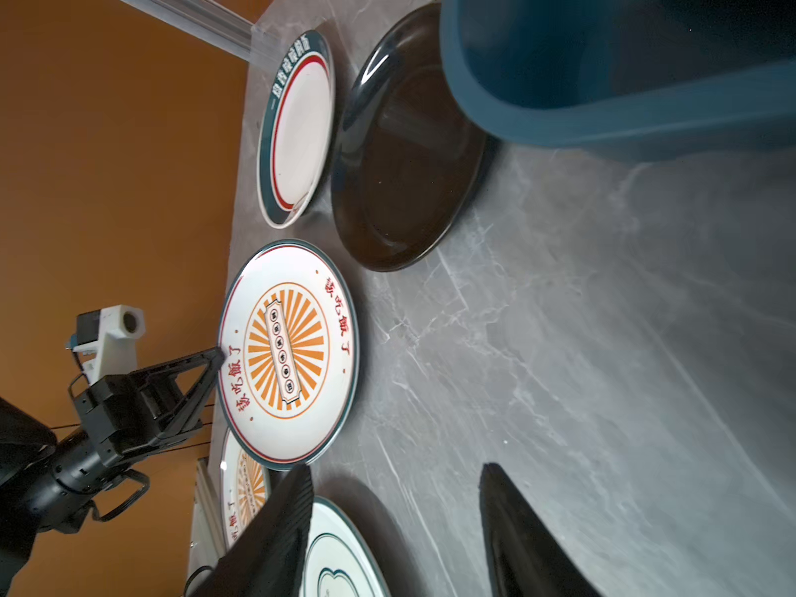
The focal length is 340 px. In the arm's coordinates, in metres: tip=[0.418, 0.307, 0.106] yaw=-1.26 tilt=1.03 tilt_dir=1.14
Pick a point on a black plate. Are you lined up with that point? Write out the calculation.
Black plate: at (410, 148)
Spot straight below the gripper: (543, 428)
Gap right in the picture ≈ -0.075 m
Gap up in the picture ≈ 0.156 m
Picture right, in the arm's axes = (cos(yaw), sin(yaw)) = (cos(-1.26), sin(-1.26)) = (0.306, -0.952)
Picture up, in the arm's axes = (-sin(yaw), cos(yaw)) = (0.952, 0.306)
Move = gap right × picture right + gap up × picture up = -0.075 × (0.306, -0.952) + 0.156 × (0.952, 0.306) = (0.126, 0.119) m
New position = tip + move = (0.418, 0.307) + (0.126, 0.119) = (0.544, 0.426) m
Length of the move = √(0.126² + 0.119²) = 0.173 m
Lined up (within 0.02 m)? 0.173 ≥ 0.02, so no
